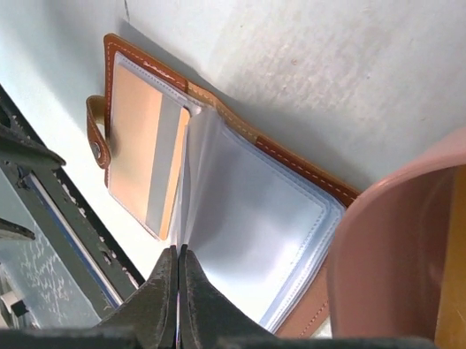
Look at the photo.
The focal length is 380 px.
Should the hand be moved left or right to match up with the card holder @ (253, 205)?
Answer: right
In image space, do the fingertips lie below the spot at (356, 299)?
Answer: no
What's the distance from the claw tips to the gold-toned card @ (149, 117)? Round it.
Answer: 7 cm
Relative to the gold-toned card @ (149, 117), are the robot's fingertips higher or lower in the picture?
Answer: lower
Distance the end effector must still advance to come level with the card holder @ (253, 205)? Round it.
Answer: 2 cm
